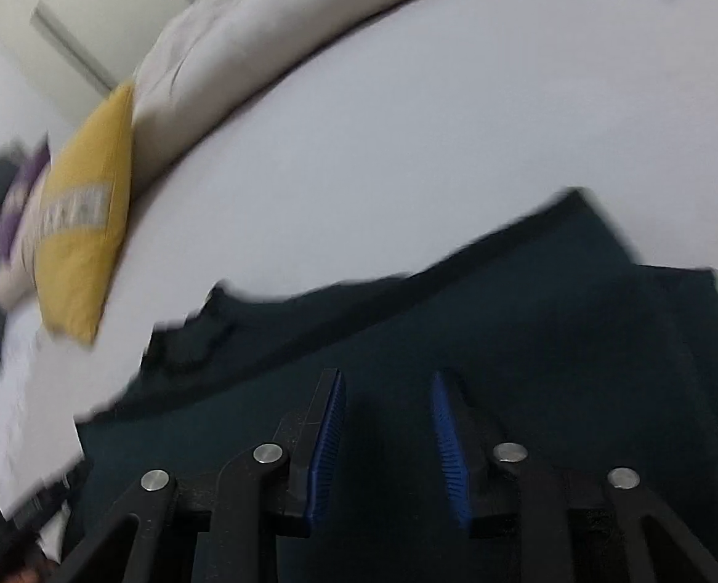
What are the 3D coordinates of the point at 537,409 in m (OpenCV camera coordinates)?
(0.059, 0.040, 0.114)

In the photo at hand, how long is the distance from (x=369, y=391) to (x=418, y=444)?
0.032m

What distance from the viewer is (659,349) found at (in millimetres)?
96

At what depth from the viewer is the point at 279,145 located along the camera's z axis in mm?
362

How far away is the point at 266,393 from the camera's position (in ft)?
0.618

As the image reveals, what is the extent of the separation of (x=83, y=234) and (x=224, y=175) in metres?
0.274

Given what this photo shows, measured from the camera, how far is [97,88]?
168.2cm

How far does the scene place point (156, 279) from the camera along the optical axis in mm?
383

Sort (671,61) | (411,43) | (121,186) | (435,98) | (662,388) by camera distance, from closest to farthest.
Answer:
1. (662,388)
2. (671,61)
3. (435,98)
4. (411,43)
5. (121,186)

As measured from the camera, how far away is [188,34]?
649 mm

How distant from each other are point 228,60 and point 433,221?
43.1 centimetres

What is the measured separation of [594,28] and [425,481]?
309mm

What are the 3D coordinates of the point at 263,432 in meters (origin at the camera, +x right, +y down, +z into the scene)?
(-0.048, 0.069, 0.176)

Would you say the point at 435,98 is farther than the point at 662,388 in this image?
Yes

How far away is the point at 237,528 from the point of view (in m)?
0.058

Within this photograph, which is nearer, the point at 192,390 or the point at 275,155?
the point at 192,390

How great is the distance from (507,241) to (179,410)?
217mm

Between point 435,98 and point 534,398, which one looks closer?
point 534,398

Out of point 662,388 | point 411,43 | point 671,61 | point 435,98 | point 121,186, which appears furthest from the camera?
point 121,186

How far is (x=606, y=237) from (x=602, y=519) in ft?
0.347

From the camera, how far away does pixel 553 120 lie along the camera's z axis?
7.11 inches

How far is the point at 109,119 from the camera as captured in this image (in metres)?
0.480

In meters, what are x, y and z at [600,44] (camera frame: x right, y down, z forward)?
(0.162, -0.172, 0.184)
